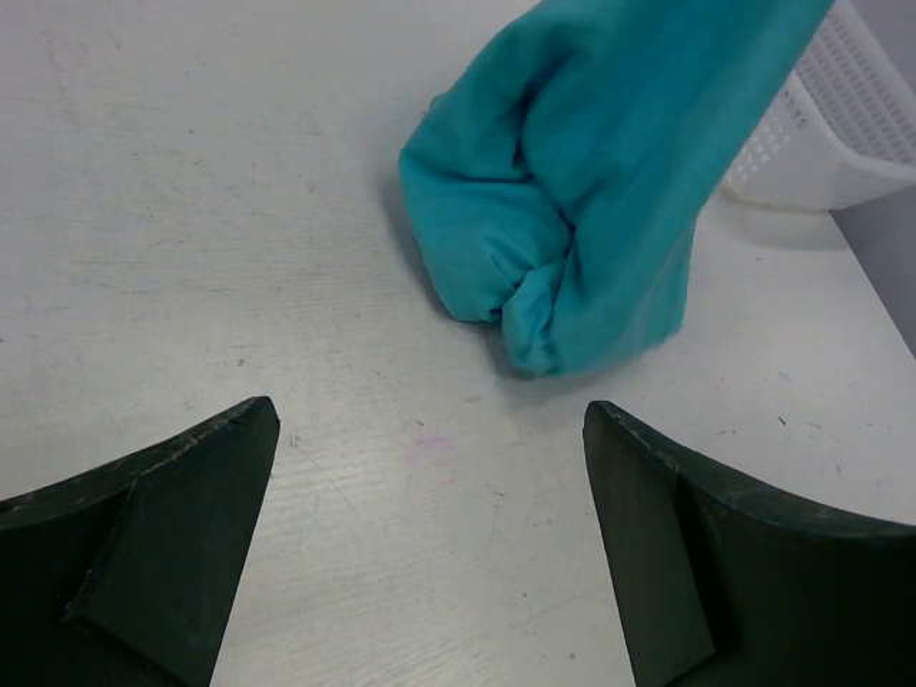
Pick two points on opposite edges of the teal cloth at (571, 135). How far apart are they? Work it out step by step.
Actual size ≈ 14.3 cm
Edge pixels: (457, 82), (706, 199)
Apparent size = √((706 - 457)² + (199 - 82)²) = 275 px
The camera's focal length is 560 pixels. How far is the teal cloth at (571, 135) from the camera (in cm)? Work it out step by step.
Depth = focal length × actual size / apparent size = 560 × 14.3 / 275 = 29.1 cm
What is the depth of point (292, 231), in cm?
30.9
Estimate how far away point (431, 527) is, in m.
0.28
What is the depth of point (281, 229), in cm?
30.6
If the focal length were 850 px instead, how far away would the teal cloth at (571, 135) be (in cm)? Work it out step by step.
Depth = focal length × actual size / apparent size = 850 × 14.3 / 275 = 44.2 cm
